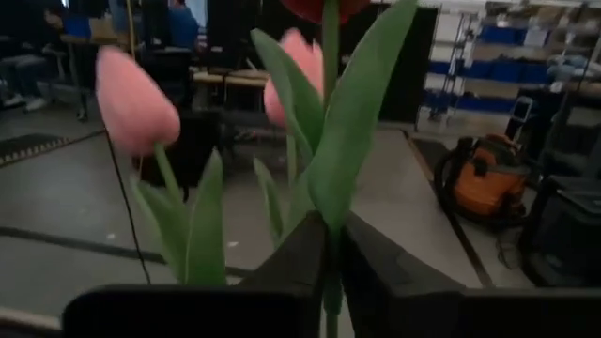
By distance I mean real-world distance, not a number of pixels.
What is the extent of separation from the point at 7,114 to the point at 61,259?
3.489m

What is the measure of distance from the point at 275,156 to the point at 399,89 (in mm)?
2811

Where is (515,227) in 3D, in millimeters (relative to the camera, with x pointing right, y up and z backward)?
(1620, -436, -2303)

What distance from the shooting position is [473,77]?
470.8cm

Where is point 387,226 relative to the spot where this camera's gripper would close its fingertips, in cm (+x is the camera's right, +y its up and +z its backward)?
(61.2, -39.4, -212.8)

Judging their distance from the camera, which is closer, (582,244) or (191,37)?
(582,244)

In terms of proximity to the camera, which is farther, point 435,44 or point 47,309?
point 435,44

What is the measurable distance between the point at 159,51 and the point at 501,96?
481.8 cm

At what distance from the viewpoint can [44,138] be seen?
3182 millimetres

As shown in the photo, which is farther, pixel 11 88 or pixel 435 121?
pixel 435 121

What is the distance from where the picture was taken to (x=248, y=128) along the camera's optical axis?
275.8 cm

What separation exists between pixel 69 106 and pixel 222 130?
11.250 ft

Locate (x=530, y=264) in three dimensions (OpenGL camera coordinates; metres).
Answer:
(1.389, -0.573, -1.843)

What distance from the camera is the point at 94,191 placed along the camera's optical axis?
7.614 ft

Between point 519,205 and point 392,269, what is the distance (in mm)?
2850

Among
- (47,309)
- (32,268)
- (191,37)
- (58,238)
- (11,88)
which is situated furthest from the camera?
(11,88)

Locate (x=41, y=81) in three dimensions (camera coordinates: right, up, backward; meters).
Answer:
(-3.227, 1.104, -3.735)

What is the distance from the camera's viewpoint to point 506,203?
230.4 cm

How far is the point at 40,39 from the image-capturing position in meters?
3.619

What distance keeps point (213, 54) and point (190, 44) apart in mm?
379

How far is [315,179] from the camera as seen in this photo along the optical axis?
0.324ft

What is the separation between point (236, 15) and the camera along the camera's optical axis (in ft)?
9.278

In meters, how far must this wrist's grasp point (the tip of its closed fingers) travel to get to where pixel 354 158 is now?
0.027

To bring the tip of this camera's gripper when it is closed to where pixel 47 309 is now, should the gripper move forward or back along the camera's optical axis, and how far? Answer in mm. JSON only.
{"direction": "forward", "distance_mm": 1227}

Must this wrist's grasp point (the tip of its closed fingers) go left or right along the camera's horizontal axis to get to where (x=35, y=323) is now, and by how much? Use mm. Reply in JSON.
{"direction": "left", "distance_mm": 294}

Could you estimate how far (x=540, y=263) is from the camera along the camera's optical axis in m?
1.785

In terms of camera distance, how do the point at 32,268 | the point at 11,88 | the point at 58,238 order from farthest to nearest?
the point at 11,88 > the point at 58,238 > the point at 32,268
